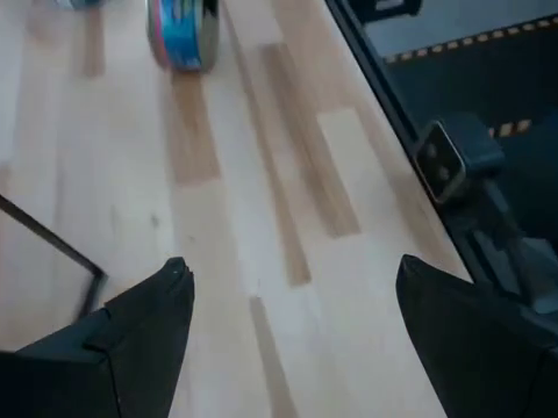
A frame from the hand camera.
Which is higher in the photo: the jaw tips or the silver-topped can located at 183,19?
the silver-topped can located at 183,19
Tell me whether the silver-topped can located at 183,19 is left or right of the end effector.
left
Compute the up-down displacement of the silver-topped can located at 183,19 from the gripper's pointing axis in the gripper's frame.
up 0.100 metres
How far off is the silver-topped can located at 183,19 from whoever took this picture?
0.307 metres
